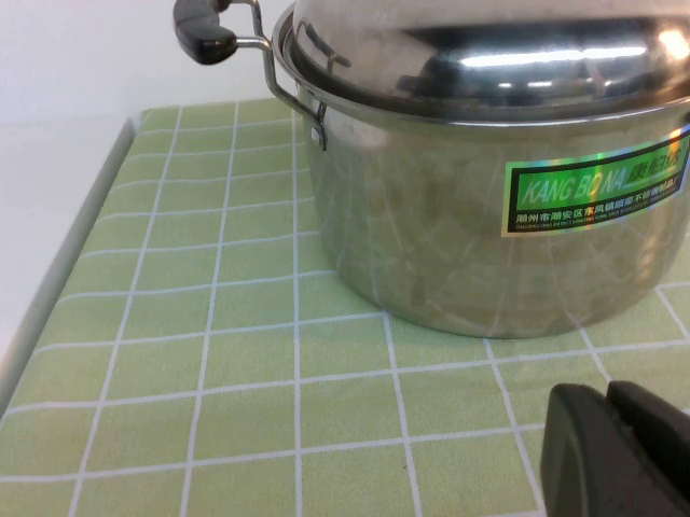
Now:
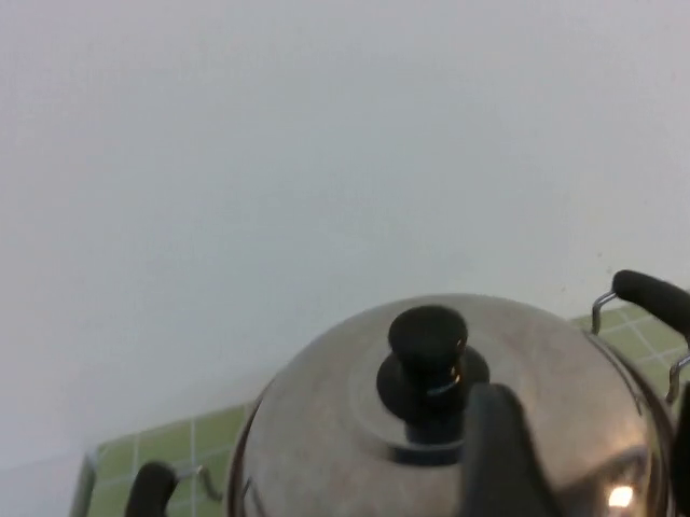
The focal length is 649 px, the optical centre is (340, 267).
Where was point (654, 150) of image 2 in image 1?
out of view
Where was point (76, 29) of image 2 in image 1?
out of view
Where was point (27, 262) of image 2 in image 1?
out of view
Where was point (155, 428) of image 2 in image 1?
[200, 100]
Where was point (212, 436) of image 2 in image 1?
[257, 113]
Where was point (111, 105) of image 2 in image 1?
out of view
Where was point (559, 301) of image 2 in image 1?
hidden
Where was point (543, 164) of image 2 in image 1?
out of view
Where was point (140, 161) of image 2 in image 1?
out of view
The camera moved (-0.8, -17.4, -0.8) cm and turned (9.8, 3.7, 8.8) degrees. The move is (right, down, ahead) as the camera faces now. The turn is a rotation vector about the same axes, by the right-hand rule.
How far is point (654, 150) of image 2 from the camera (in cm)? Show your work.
Same point in image 1: out of view, so can't triangulate
Depth ≈ 55.3 cm
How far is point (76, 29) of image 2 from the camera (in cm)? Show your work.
Same point in image 1: out of view, so can't triangulate
Depth ≈ 40.0 cm
